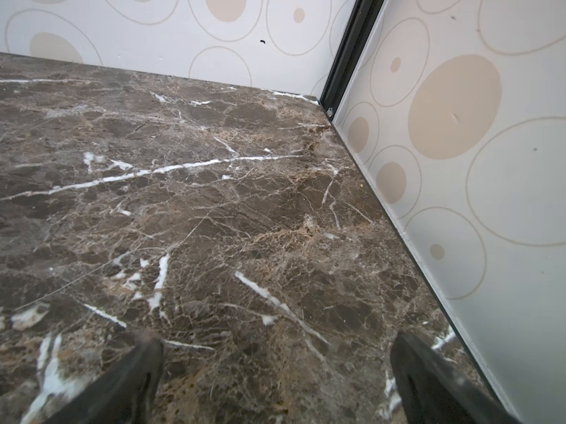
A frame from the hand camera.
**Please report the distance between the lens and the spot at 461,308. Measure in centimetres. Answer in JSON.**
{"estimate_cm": 27.2}

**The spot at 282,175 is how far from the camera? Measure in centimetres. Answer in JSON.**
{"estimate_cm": 27.2}

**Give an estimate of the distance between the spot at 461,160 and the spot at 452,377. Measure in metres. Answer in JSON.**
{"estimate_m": 0.265}

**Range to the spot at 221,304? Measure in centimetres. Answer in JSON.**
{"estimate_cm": 17.2}

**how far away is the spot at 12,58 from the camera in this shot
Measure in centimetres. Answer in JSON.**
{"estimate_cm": 27.7}

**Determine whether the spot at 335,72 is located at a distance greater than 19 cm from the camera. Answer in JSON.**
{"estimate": true}

